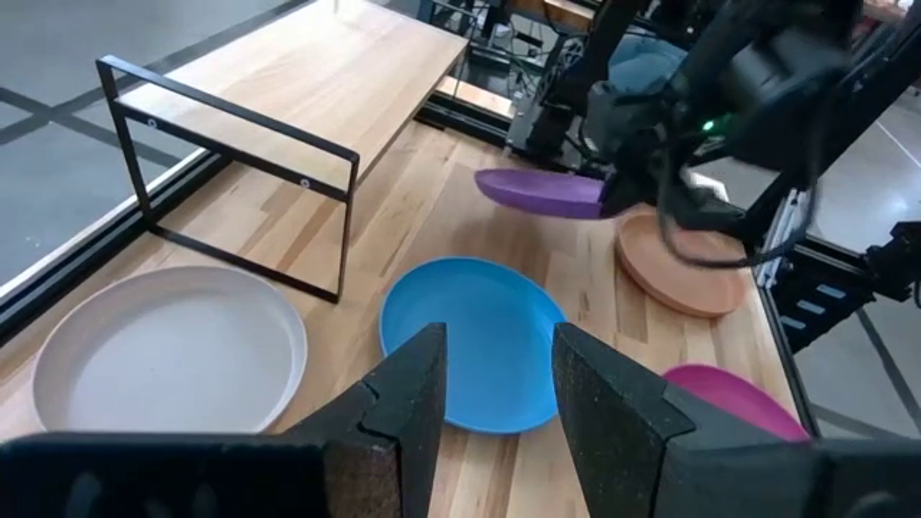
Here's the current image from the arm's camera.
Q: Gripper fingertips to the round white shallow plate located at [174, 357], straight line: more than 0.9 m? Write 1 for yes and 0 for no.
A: 0
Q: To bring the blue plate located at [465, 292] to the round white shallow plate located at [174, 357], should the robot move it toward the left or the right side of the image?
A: left
